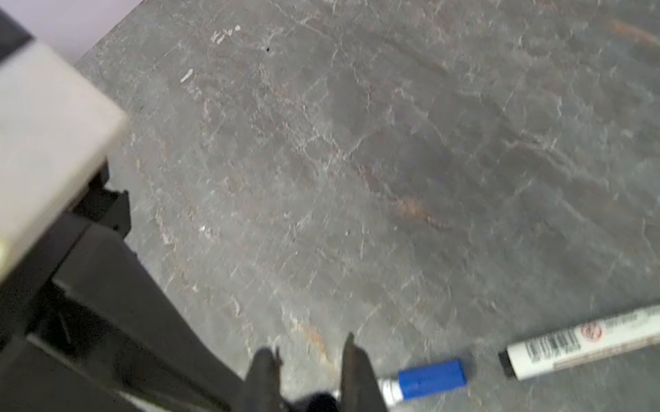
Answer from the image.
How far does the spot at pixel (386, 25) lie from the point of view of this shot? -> The spot at pixel (386, 25) sits about 36.3 cm away.
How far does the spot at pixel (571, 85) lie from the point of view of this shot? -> The spot at pixel (571, 85) sits about 28.9 cm away.
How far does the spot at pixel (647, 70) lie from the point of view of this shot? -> The spot at pixel (647, 70) sits about 27.3 cm away.
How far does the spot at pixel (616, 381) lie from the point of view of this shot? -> The spot at pixel (616, 381) sits about 24.8 cm away.
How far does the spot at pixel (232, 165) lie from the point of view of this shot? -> The spot at pixel (232, 165) sits about 38.9 cm away.
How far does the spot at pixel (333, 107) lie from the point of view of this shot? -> The spot at pixel (333, 107) sits about 36.3 cm away.
